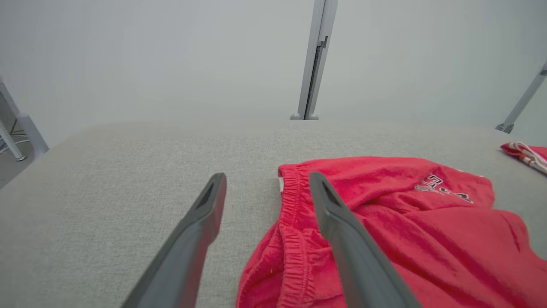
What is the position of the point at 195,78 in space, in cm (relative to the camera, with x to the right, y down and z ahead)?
(-26.3, -28.4, 69.5)

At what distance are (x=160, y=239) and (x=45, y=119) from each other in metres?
0.90

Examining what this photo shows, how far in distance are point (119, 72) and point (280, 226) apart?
2.522ft

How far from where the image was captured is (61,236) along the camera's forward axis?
0.20m

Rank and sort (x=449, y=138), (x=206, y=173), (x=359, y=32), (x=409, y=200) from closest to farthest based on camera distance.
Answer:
(x=409, y=200), (x=206, y=173), (x=449, y=138), (x=359, y=32)

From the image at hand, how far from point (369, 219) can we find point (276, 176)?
0.421 ft

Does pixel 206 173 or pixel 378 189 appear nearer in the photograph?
pixel 378 189

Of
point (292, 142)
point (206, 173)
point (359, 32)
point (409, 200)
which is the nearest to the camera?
point (409, 200)

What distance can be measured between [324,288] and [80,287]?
200 mm

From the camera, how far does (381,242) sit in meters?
0.20

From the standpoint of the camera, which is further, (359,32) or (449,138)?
(359,32)

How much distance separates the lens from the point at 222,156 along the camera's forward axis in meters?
0.32

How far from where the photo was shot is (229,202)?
0.24 meters

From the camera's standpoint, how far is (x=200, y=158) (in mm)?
314

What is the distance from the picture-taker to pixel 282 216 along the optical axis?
19.9cm

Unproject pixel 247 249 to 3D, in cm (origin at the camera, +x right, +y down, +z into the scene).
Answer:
(-2.6, 8.3, 20.1)

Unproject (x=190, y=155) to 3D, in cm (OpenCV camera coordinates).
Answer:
(-12.7, -1.1, 31.9)

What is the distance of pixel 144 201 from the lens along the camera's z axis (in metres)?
0.24

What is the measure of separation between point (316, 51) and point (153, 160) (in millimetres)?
642

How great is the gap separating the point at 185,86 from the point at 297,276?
2.394 feet

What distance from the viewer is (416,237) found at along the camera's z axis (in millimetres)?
195

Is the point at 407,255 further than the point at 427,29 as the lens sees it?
No

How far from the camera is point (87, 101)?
693mm
